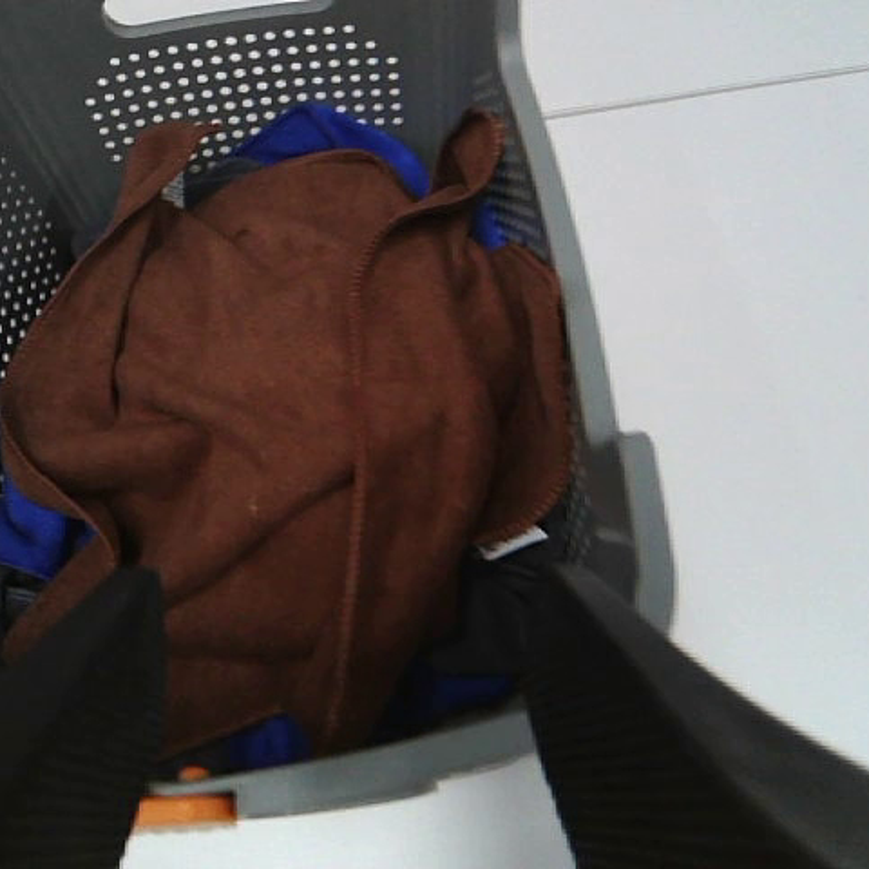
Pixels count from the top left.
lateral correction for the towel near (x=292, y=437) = left
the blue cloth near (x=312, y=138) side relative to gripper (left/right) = left
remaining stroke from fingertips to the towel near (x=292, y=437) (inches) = 8.2
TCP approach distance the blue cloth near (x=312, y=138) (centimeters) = 42.0
